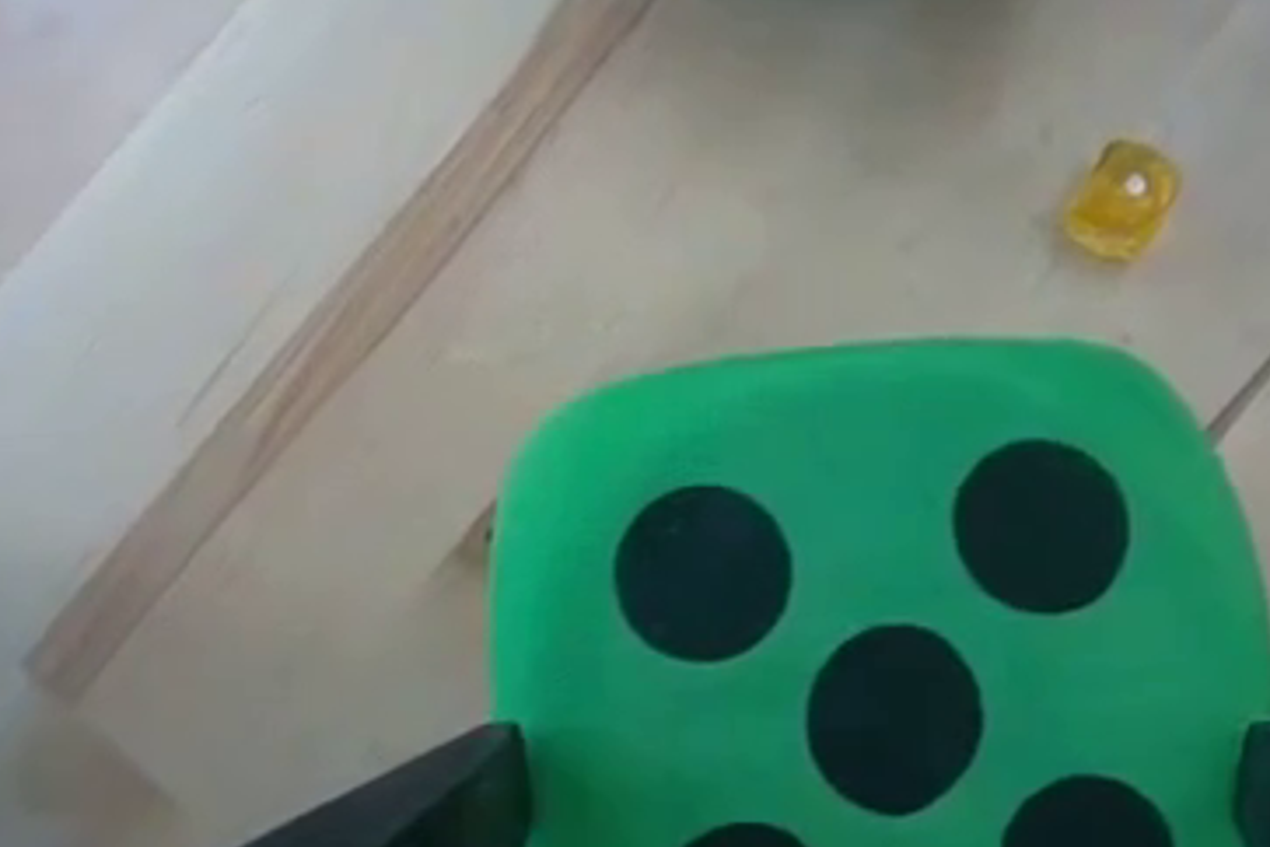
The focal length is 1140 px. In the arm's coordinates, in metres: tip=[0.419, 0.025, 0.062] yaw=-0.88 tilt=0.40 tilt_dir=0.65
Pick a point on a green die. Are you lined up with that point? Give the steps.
Green die: at (883, 645)
Where the gripper would land: (891, 763)
Error right in the picture ≈ -0.001 m
Error up in the picture ≈ 0.011 m
Picture right, in the arm's axes = (cos(yaw), sin(yaw)) = (cos(-0.88), sin(-0.88)) = (0.637, -0.771)
Picture up, in the arm's axes = (-sin(yaw), cos(yaw)) = (0.771, 0.637)
Move = error right × picture right + error up × picture up = -0.001 × (0.637, -0.771) + 0.011 × (0.771, 0.637) = (0.008, 0.008) m
Goal = tip + move = (0.419, 0.025) + (0.008, 0.008) = (0.427, 0.033) m
Distance to move = √(0.008² + 0.008²) = 0.011 m
Lined up (within 0.02 m)? 0.011 < 0.02, so yes
